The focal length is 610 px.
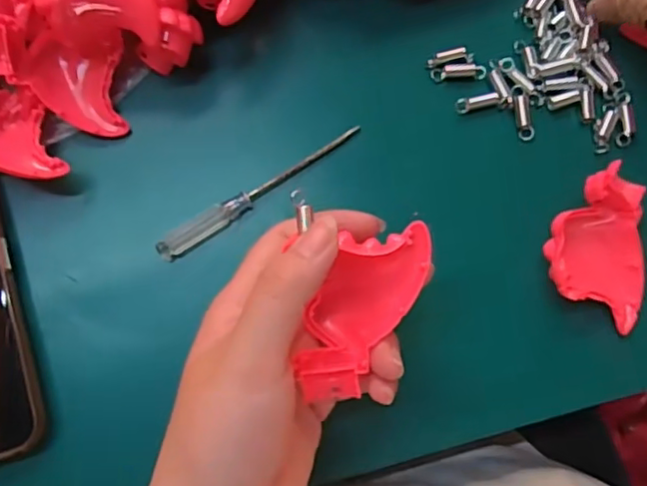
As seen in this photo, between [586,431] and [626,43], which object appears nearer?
[626,43]

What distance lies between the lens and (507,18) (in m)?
0.332

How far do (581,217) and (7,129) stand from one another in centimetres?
29.3

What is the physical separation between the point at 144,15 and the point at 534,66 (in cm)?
19.9

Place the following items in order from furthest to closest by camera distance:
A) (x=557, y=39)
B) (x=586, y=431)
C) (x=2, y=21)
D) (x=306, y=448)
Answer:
(x=586, y=431) → (x=557, y=39) → (x=2, y=21) → (x=306, y=448)

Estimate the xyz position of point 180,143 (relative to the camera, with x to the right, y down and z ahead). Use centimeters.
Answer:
(-8.2, -5.7, 33.8)

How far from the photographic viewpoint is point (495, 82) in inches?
12.64

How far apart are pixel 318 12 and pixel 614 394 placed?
0.247 meters

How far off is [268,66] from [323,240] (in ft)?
0.539

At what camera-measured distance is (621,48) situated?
13.07 inches

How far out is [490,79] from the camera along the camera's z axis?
12.68 inches

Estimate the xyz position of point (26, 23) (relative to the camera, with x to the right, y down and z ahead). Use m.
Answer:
(-0.150, -0.111, 0.295)

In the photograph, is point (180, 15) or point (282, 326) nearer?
point (282, 326)

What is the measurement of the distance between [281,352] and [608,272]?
0.606ft

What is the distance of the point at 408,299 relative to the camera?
0.236 meters

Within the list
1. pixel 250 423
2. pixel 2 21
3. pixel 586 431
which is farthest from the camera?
pixel 586 431

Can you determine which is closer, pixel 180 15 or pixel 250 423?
pixel 250 423

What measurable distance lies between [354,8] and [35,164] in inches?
7.37

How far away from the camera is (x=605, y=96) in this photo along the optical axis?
1.066ft

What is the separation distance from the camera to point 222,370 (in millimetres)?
201

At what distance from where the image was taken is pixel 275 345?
0.664 feet

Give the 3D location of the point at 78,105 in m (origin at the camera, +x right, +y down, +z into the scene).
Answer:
(-0.126, -0.071, 0.302)

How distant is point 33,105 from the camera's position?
29.5 cm
